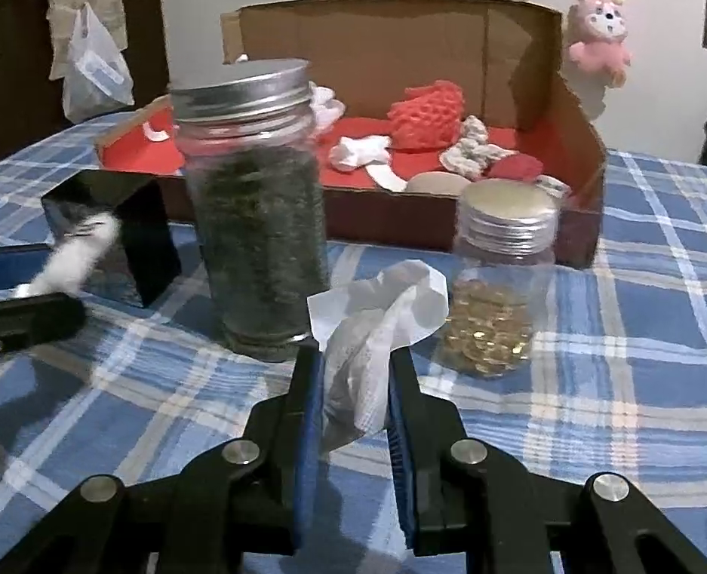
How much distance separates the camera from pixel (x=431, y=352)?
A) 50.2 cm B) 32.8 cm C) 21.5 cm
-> C
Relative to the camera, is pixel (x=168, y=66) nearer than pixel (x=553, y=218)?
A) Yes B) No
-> B
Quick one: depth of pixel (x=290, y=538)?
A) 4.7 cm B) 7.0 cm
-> B
